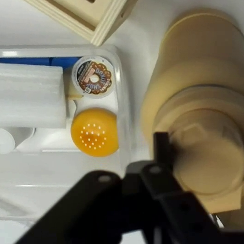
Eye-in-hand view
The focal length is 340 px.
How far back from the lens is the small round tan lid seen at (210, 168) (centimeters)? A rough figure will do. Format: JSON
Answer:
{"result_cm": 16}
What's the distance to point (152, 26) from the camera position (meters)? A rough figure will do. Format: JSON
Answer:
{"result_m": 0.40}
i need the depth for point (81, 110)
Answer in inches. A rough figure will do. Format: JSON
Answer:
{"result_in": 18}
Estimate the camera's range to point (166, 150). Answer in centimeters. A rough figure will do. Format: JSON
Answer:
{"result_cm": 14}
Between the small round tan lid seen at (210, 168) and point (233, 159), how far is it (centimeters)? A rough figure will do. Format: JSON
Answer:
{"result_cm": 1}
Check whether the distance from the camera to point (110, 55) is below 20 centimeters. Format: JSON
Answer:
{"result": false}
